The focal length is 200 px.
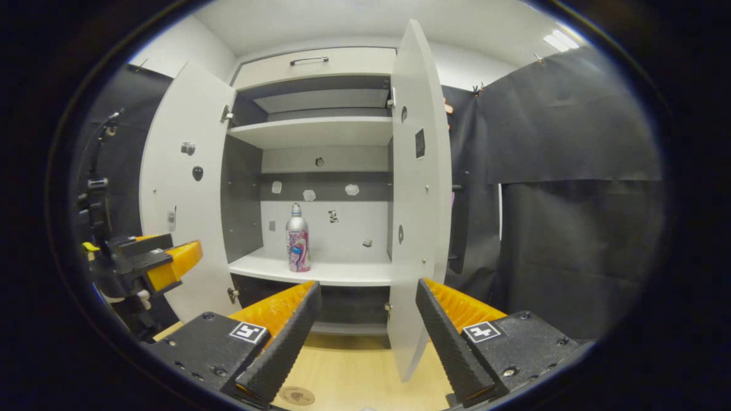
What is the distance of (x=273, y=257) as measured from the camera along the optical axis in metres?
0.61

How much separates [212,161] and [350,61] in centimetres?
49.7

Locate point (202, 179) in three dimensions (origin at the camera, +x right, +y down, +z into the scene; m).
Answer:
(-0.401, -0.073, 0.361)

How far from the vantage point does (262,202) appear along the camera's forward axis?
0.71m

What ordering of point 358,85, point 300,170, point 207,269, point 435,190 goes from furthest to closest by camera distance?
point 300,170, point 358,85, point 207,269, point 435,190

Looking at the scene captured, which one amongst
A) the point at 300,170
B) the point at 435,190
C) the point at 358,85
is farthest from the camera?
the point at 300,170

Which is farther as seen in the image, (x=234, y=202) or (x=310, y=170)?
(x=310, y=170)

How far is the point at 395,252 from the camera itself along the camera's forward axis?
418mm

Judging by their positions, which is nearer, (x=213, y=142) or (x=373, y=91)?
(x=213, y=142)

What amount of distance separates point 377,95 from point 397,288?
0.66 metres

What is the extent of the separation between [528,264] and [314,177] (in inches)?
42.29

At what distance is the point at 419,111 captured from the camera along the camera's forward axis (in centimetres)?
23.7

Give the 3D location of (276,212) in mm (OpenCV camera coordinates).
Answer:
(-348, 32, 724)

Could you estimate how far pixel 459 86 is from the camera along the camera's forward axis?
3.052 ft

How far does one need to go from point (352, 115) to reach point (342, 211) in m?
0.43

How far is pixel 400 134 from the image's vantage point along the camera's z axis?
0.37 meters

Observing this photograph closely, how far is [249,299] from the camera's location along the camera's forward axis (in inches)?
21.32

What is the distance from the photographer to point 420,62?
0.19 metres

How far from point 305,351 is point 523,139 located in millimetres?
1371

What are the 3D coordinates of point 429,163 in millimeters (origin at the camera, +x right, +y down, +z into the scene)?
(74, -55, 216)

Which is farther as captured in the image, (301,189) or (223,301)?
(301,189)

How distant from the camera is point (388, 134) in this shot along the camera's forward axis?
0.57m

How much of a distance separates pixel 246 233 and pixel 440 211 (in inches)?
25.09
